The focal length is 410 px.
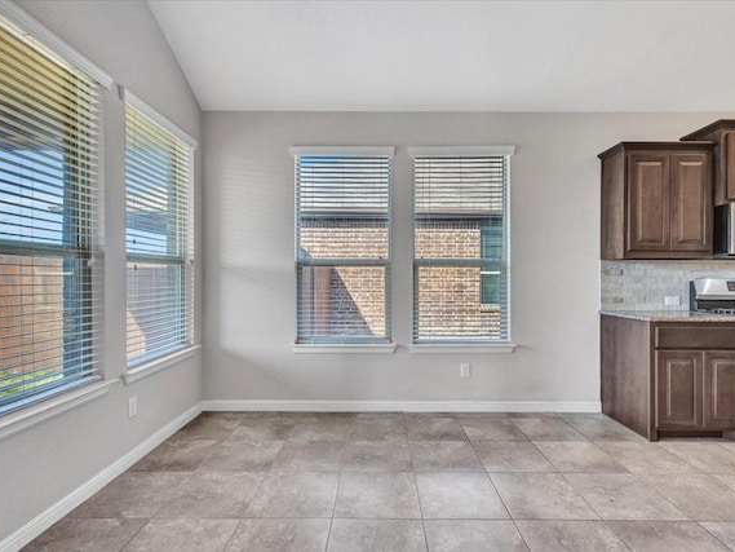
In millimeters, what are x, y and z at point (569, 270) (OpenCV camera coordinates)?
(1825, -47, 3703)

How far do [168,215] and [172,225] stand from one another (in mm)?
93

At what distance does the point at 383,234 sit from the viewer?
12.4 ft

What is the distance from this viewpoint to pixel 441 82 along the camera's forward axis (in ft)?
11.3

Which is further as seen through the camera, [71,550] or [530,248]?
[530,248]

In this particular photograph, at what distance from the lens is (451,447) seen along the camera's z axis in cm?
297

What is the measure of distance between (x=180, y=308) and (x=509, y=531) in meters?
2.87

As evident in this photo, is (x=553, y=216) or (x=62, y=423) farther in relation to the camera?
(x=553, y=216)

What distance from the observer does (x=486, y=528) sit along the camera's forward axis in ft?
6.63

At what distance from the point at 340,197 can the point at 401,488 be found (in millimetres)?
2425

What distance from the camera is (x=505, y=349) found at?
3.71 m

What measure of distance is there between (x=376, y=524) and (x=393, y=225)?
2400mm

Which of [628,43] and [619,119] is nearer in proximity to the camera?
[628,43]

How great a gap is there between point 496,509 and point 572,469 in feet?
2.49

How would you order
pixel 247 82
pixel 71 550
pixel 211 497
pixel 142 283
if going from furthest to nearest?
pixel 247 82 > pixel 142 283 > pixel 211 497 > pixel 71 550

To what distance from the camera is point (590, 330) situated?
3.71 metres

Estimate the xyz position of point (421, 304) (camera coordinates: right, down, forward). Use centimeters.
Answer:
(50, 26, 378)

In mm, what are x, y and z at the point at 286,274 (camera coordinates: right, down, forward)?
(-735, -12, 3779)

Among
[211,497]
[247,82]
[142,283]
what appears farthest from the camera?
[247,82]

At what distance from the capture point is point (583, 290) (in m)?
3.70

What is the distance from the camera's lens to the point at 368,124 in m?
3.76

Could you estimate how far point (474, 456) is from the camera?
2809 millimetres

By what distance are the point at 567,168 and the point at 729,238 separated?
1.35m
